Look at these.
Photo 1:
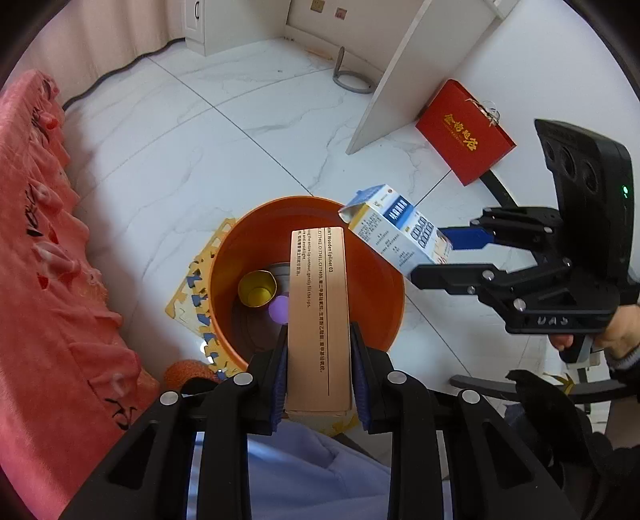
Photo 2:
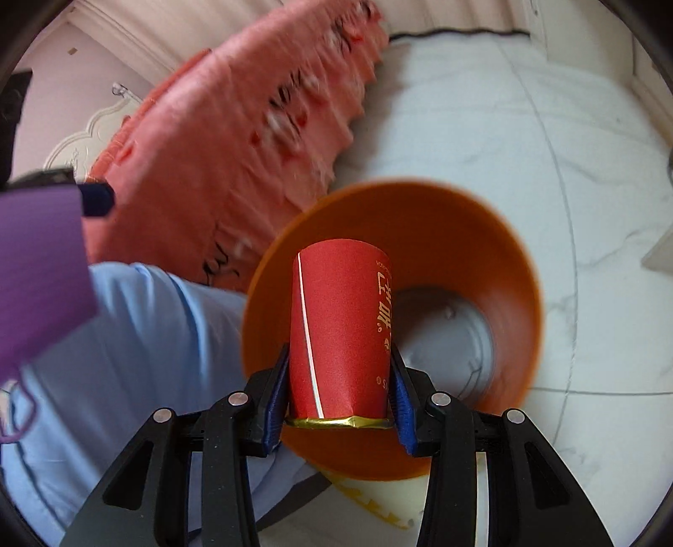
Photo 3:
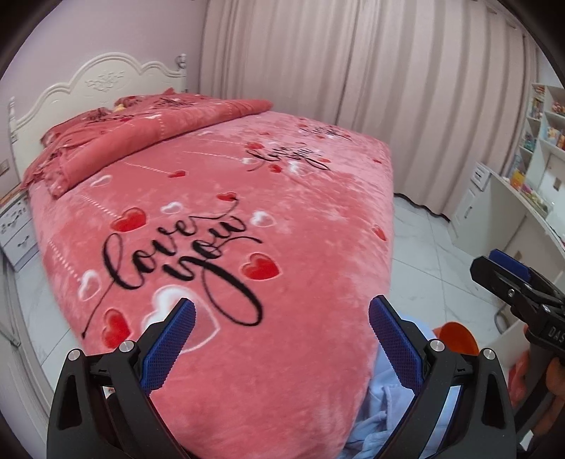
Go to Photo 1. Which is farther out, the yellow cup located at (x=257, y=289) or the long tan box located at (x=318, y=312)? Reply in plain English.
The yellow cup, it's more distant.
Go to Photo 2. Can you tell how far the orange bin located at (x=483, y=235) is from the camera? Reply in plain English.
18.9 cm from the camera.
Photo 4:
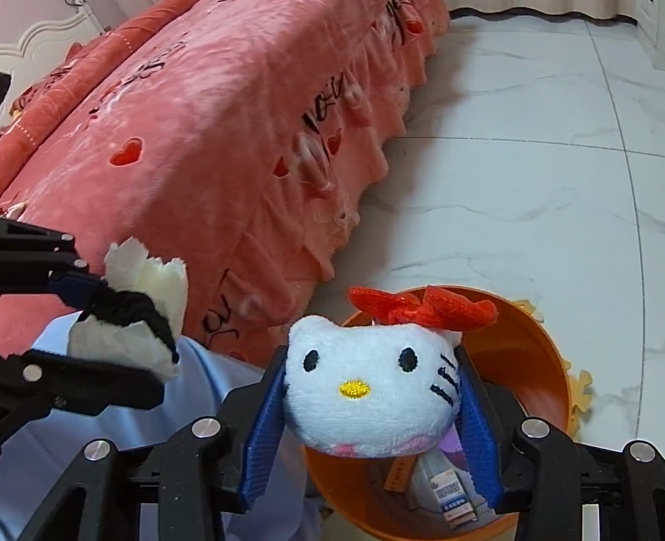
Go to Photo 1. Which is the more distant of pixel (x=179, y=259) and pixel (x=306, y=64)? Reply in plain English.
It's pixel (x=306, y=64).
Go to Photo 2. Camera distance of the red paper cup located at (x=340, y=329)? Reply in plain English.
The red paper cup located at (x=340, y=329) sits about 10.1 cm away.
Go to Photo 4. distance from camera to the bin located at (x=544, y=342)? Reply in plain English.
It's 26.8 cm away.
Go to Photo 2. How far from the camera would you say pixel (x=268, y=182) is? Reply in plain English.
I'd say 47.6 cm.
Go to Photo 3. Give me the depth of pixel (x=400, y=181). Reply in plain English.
The camera is 174.8 cm from pixel (x=400, y=181).
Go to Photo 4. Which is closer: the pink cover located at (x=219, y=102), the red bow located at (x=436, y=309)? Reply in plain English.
The red bow is the nearer one.
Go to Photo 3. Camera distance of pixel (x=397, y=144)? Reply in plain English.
Somewhere near 155.7 cm.
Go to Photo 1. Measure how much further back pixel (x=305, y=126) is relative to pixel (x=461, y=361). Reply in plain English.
Depth difference is 10.6 cm.
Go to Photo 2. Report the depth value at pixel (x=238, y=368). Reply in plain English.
Maybe 28.1 cm.
